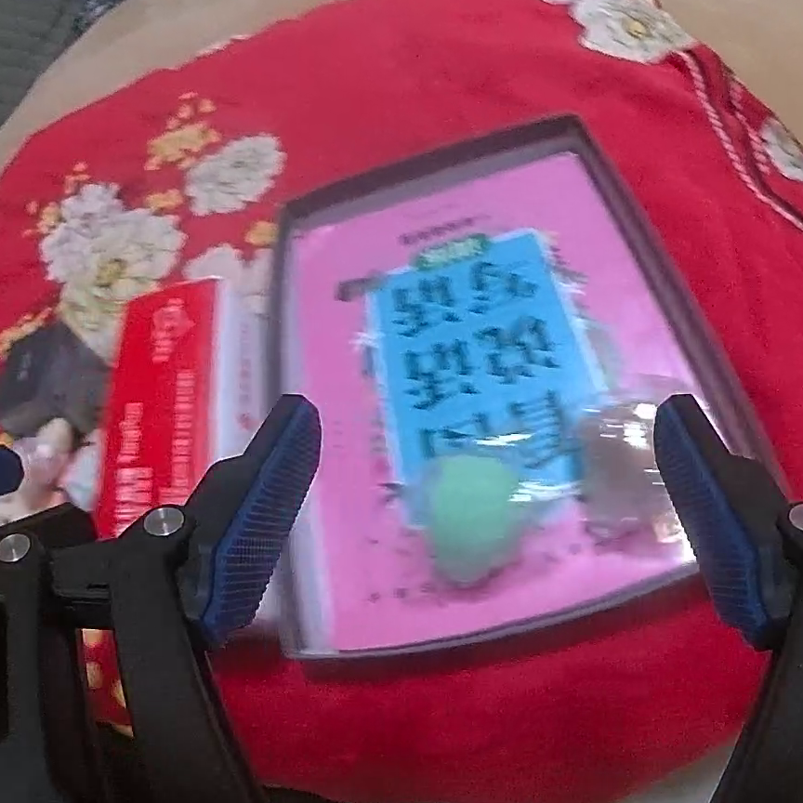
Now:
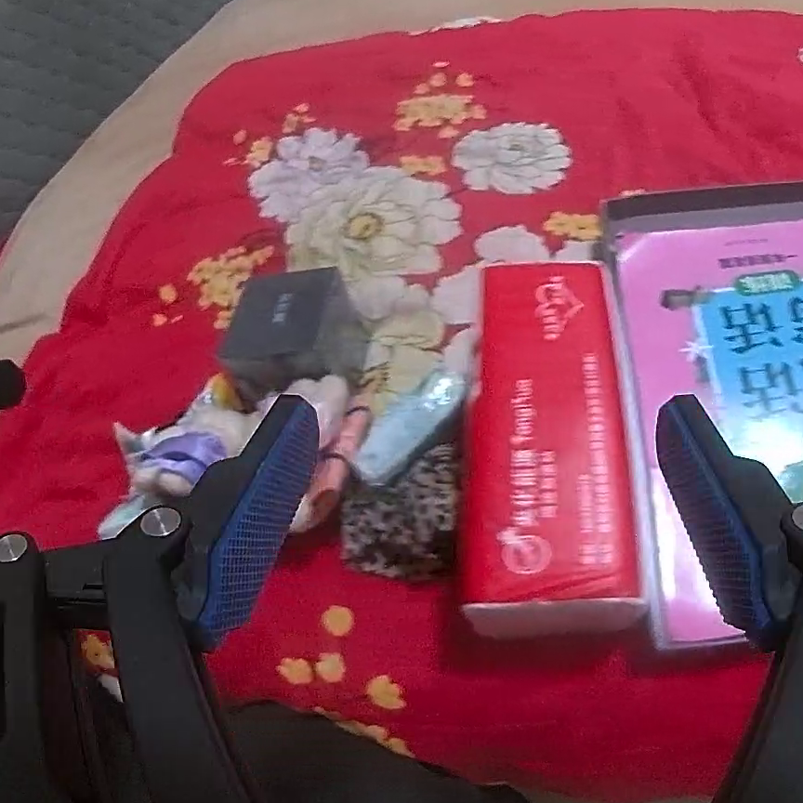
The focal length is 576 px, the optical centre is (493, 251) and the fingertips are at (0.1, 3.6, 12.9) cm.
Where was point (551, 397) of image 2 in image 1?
[156, 417]
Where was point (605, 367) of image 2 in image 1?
[200, 381]
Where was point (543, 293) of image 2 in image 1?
[158, 317]
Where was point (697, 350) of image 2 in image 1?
[366, 341]
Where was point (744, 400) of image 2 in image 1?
[409, 387]
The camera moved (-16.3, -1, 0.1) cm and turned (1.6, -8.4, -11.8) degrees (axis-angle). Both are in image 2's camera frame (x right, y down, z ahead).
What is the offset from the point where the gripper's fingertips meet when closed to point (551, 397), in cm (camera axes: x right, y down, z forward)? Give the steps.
Same point in image 1: (156, 417)
Lens distortion: too large to triangulate
Depth ~ 24.6 cm
Right of the camera ~ 2.6 cm
Down from the camera ~ 6.4 cm
Offset = (right, down, depth) - fingertips = (2.6, 6.4, 24.6) - (0.1, 3.6, 12.9) = (2.5, 2.8, 11.7) cm
Between the fingers? no
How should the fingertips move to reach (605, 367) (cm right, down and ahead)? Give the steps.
Same point in image 1: (200, 381)
Lens distortion: too large to triangulate
Depth ~ 25.6 cm
Right of the camera ~ 5.1 cm
Down from the camera ~ 5.3 cm
Offset = (right, down, depth) - fingertips = (5.1, 5.3, 25.6) - (0.1, 3.6, 12.9) = (5.0, 1.7, 12.7) cm
Between the fingers? no
